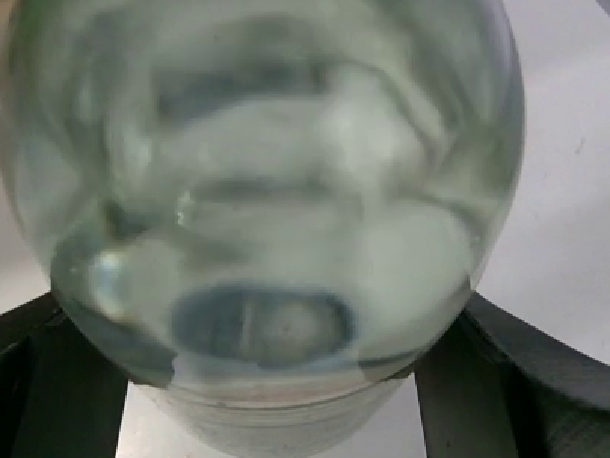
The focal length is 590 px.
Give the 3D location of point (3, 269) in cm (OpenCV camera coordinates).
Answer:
(-20.6, 2.8, 40.4)

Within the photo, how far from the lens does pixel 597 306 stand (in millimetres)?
437

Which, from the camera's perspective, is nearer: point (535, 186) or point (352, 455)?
point (352, 455)

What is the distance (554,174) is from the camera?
478 millimetres

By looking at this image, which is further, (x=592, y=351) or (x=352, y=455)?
(x=592, y=351)

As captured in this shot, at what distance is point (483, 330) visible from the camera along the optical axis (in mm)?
96

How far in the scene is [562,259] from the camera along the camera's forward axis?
1.472 ft

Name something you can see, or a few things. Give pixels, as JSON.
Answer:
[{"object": "clear bottle", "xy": [260, 100]}]

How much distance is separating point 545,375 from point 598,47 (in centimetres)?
55.3

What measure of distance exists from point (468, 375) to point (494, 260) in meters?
0.366

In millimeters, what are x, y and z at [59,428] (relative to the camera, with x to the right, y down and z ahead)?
(-39, 32, 96)

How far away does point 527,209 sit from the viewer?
0.462m

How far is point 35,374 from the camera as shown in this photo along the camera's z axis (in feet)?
0.283

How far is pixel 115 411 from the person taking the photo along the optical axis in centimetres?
12.4

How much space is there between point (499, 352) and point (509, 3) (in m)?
0.542

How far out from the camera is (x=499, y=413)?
82 mm

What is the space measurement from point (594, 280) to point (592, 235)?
37mm
